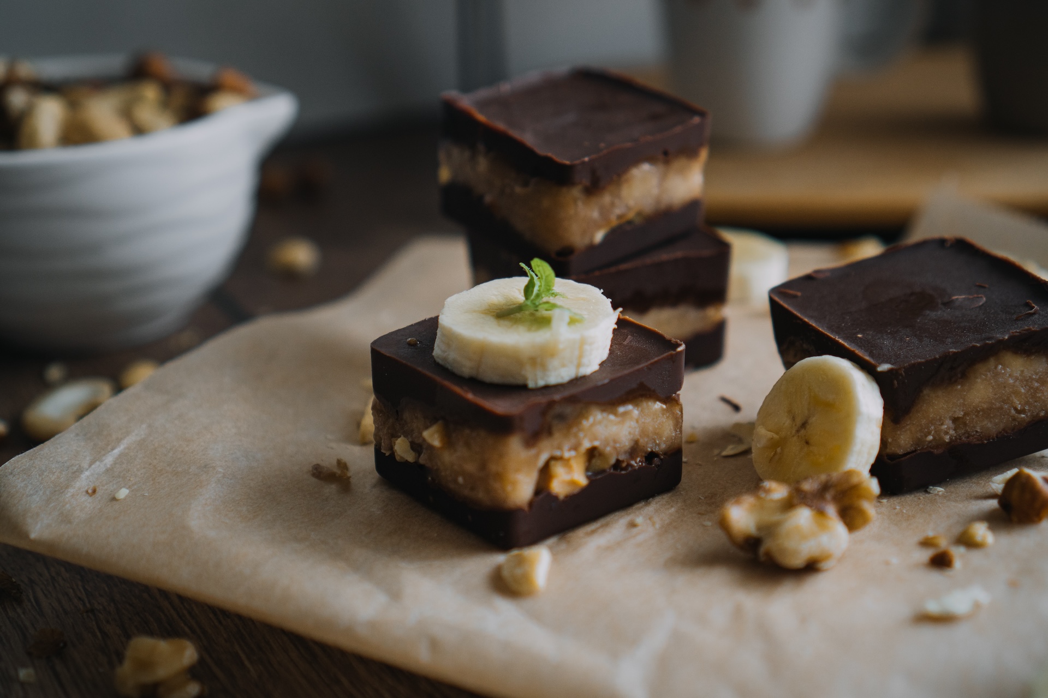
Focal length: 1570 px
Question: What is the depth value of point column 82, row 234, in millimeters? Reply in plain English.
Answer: Point column 82, row 234 lies at roughly 310 millimeters from the camera.

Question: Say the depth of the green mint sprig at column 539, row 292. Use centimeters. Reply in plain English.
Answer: The depth of the green mint sprig at column 539, row 292 is 26.0 centimeters.

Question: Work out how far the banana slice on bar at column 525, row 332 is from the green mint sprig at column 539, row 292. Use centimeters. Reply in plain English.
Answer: The banana slice on bar at column 525, row 332 and the green mint sprig at column 539, row 292 are 1.1 centimeters apart.

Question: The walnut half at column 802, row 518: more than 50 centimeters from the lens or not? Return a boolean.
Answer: False

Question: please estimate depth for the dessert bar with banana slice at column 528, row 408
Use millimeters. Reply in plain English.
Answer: The camera sees the dessert bar with banana slice at column 528, row 408 at a depth of 246 millimeters.

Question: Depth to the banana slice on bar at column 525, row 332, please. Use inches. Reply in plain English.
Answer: The estimated depth of the banana slice on bar at column 525, row 332 from the camera is 9.9 inches.

